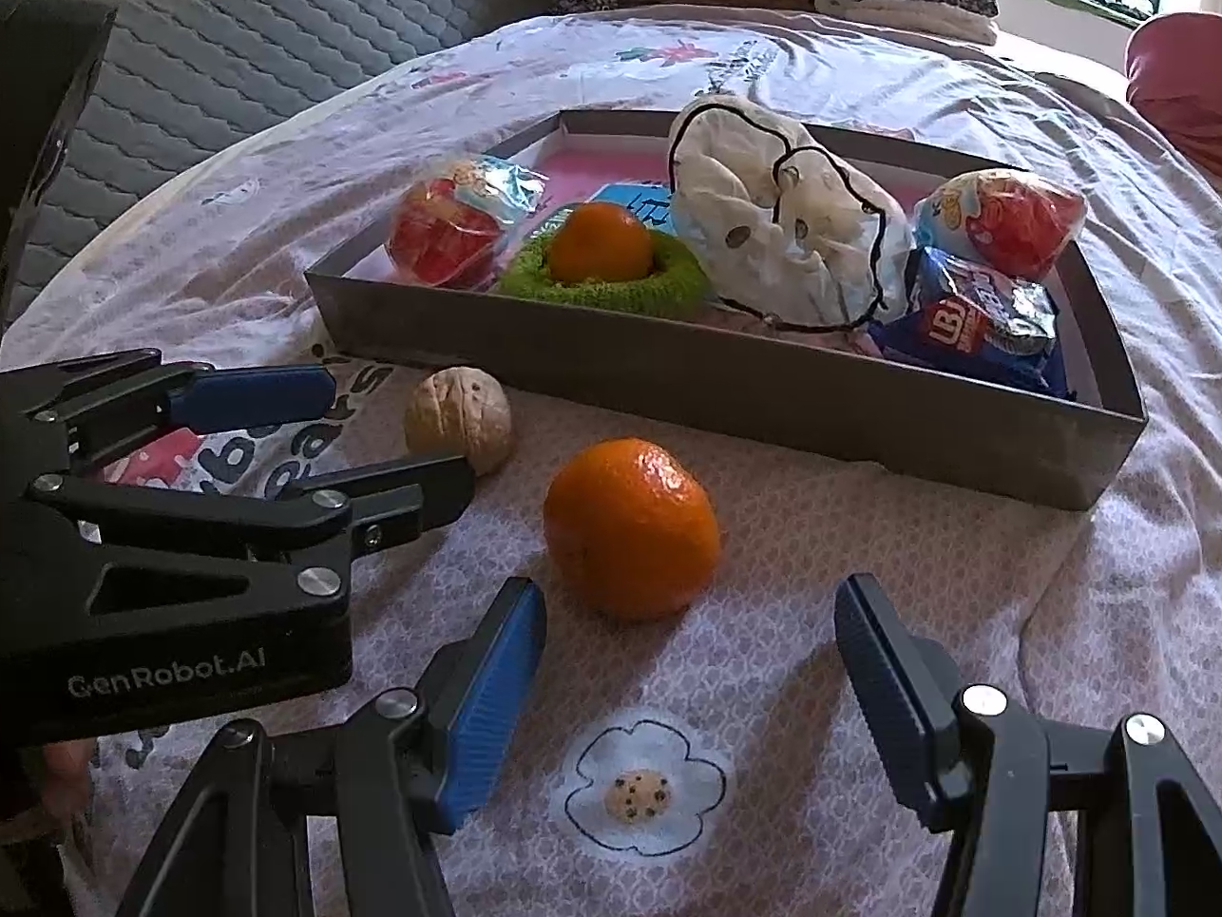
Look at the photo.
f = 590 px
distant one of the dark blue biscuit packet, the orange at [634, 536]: The dark blue biscuit packet.
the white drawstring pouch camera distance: 8in.
